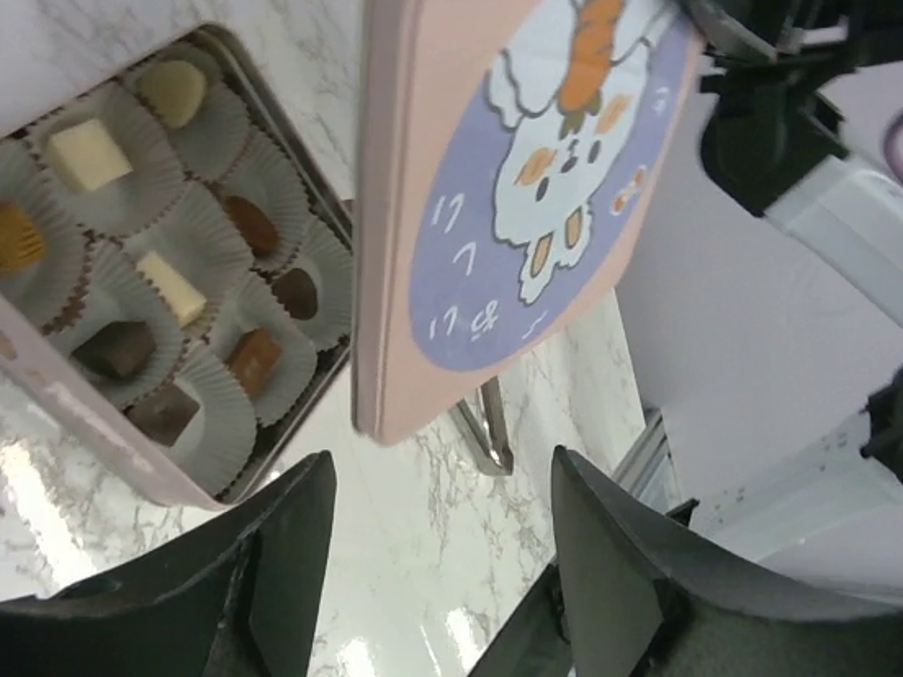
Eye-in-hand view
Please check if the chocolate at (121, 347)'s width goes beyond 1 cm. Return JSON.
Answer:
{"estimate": true}
